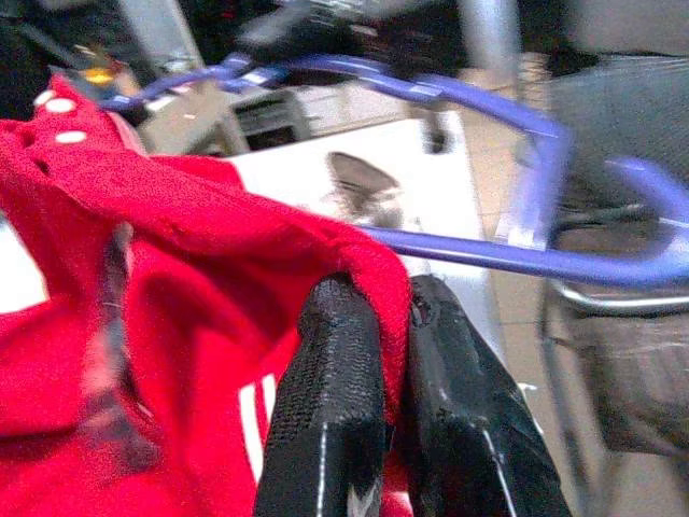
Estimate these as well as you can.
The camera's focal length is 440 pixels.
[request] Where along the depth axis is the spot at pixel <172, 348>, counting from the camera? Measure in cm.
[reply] Looks like 11.5 cm.
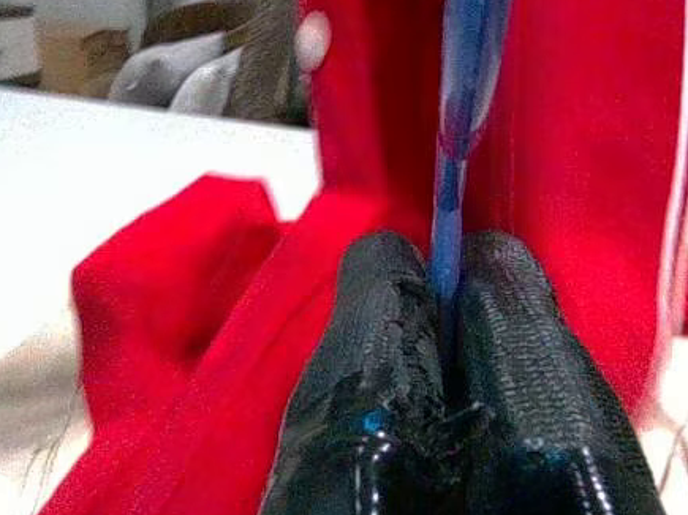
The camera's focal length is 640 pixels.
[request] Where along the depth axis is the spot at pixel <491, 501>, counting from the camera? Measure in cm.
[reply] Looks like 5.8 cm.
